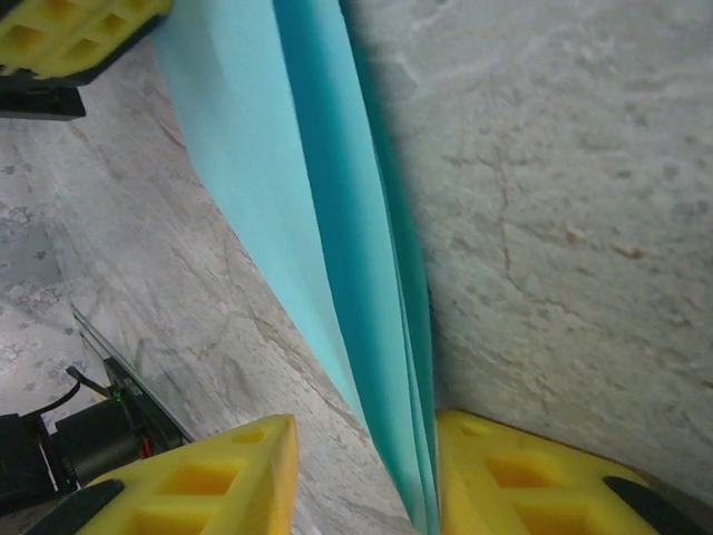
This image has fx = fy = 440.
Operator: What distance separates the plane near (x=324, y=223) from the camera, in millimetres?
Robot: 92 mm
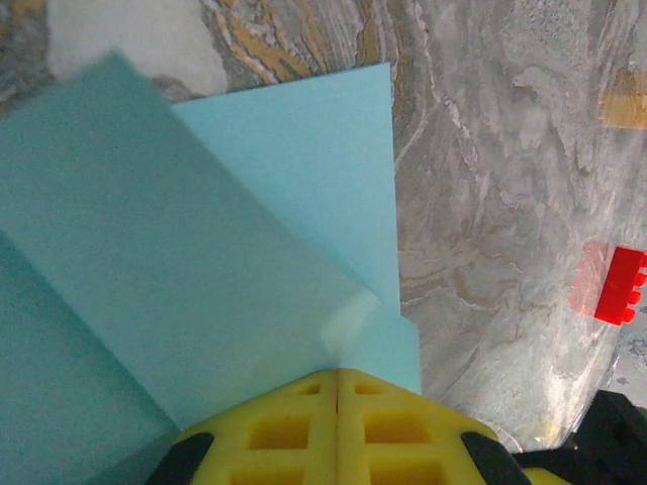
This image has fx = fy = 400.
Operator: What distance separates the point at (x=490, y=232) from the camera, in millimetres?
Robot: 137 mm
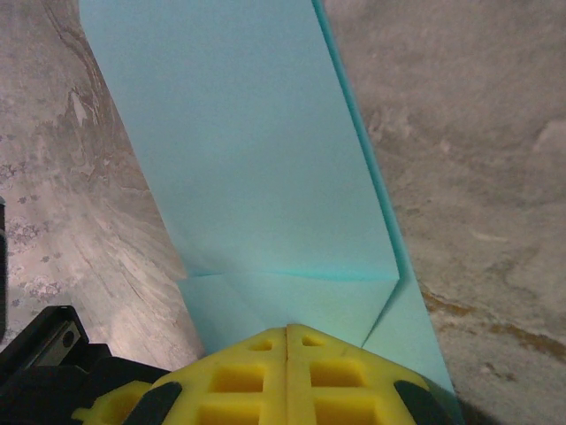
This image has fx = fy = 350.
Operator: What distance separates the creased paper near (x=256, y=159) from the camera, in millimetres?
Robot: 80 mm
